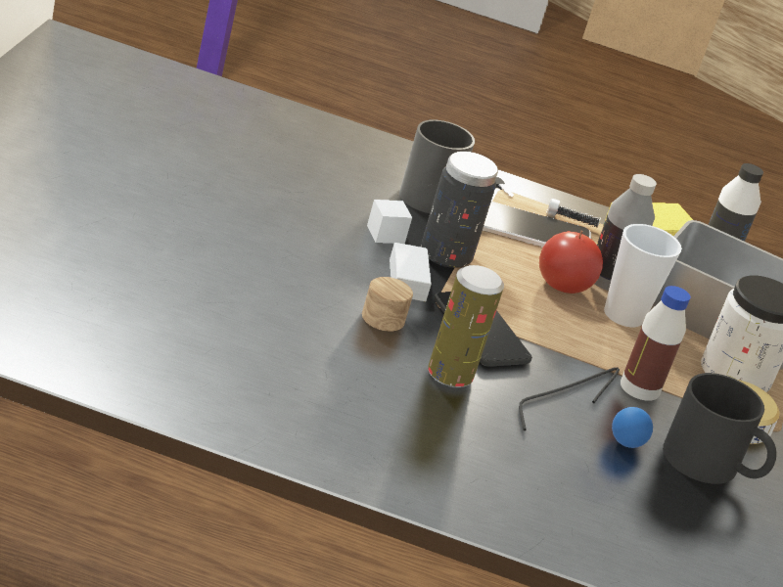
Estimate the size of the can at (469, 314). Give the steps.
True size ≈ 14.0 cm
Edges: (447, 386), (484, 267)
Size in pixels = √((484 - 447)² + (386 - 267)²) = 125 px
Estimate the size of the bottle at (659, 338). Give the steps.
True size ≈ 14.0 cm
Edges: (636, 397), (680, 287)
Size in pixels = √((680 - 636)² + (397 - 287)²) = 118 px
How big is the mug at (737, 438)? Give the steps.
True size ≈ 11.2 cm
Edges: (677, 413), (775, 454)
Size in pixels = √((775 - 677)² + (454 - 413)²) = 106 px
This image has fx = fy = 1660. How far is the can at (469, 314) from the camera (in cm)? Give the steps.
Distance from the camera = focal length · true size / size in pixels = 1660 · 14.0 / 125 = 185.9 cm
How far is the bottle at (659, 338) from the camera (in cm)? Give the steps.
Distance from the camera = focal length · true size / size in pixels = 1660 · 14.0 / 118 = 196.9 cm
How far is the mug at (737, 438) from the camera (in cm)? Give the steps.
Distance from the camera = focal length · true size / size in pixels = 1660 · 11.2 / 106 = 175.4 cm
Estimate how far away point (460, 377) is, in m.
1.83
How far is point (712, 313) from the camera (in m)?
2.05
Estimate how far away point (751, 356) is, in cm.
193.6
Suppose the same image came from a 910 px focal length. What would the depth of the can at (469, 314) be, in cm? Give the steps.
Distance from the camera = focal length · true size / size in pixels = 910 · 14.0 / 125 = 101.9 cm
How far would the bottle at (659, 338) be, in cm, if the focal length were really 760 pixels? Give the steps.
Distance from the camera = focal length · true size / size in pixels = 760 · 14.0 / 118 = 90.2 cm
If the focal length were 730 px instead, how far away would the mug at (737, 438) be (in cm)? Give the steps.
Distance from the camera = focal length · true size / size in pixels = 730 · 11.2 / 106 = 77.1 cm
